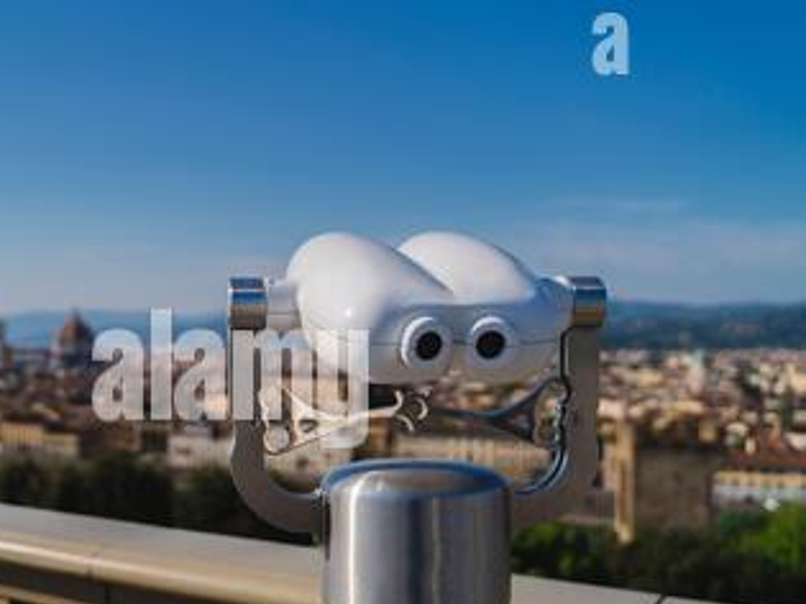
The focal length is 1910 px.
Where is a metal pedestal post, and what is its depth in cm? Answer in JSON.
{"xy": [415, 602], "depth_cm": 191.4}
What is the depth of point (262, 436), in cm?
208.2
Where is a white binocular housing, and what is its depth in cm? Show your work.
Location: (423, 308)
Opposite edges: (267, 290), (569, 323)
Apparent span = √((569 − 267)² + (323 − 290)²) = 304 px
True span ≈ 31.3 cm
Depth = focal length × true span ÷ apparent span = 1910 × 31.3 ÷ 304 = 196.7 cm
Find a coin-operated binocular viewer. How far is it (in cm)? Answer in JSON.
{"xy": [413, 505], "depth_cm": 191.2}
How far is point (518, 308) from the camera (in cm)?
196.5
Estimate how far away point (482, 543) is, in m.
1.940
